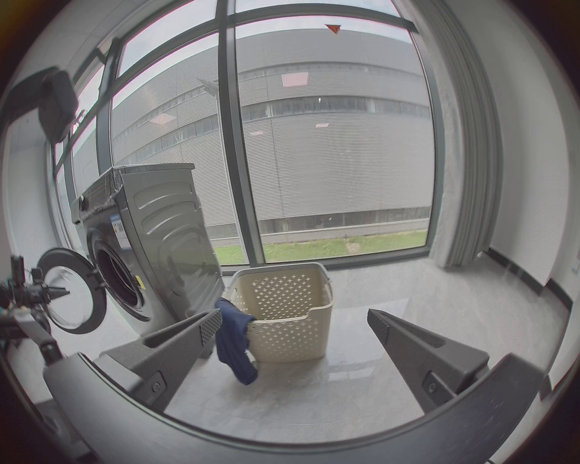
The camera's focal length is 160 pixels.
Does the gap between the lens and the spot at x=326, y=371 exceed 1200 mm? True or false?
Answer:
false
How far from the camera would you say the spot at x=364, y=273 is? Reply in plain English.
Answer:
That's 1041 mm.
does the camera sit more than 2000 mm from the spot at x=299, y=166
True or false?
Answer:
false
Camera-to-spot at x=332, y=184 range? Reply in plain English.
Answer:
The depth is 1015 mm.
